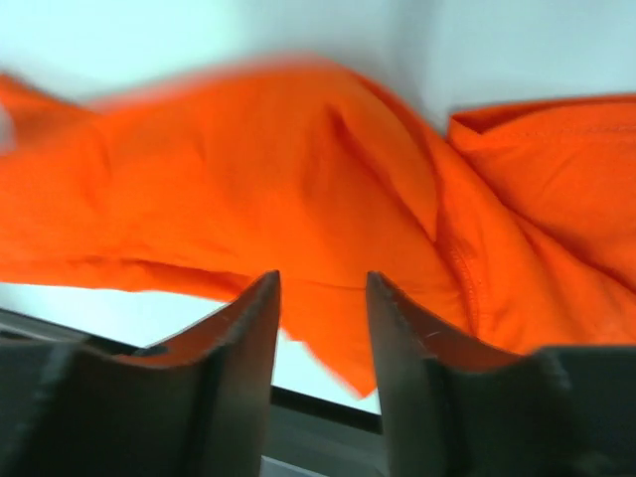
Input: whether pixel <186, 395> is farther from the viewer than pixel <429, 51>
Format: JSON
Output: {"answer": false}
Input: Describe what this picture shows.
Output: A crumpled orange cloth lies on a white surface, with two dark gripper fingers reaching in from the bottom of the view.
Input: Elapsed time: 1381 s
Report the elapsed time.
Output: The elapsed time is 1381 s.
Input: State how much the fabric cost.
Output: I can't tell from the photo how much the fabric cost.
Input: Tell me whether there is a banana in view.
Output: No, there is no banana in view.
Input: How far into the scene is the orange cloth located at <249, 179>, counting from the camera? In centimeters, please. Format: JSON
Output: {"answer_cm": 27.8}
